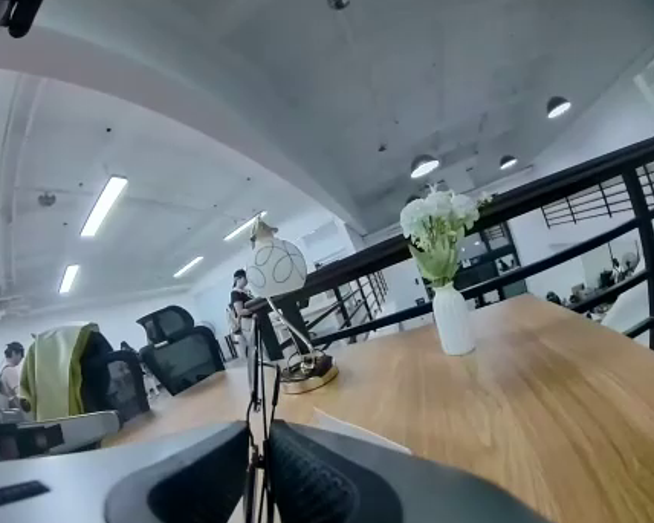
The camera's distance to pixel (381,354) comes out to 21 inches.
The camera's distance to pixel (446,295) comes out to 16 inches.
The camera's distance to pixel (454,451) comes out to 7 inches.
The camera's distance to pixel (422,272) comes out to 17 inches.
The camera's distance to pixel (95,306) comes out to 140 inches.
The camera's distance to pixel (200,227) comes out to 203 inches.
Looking through the camera, pixel (332,256) is about 222 inches away.
